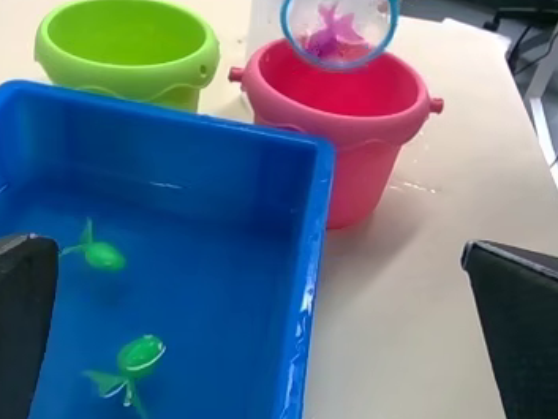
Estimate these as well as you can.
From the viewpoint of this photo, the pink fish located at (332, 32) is 0.414m away.
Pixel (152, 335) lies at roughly 0.299m from the camera.
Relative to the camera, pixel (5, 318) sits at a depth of 0.074m.
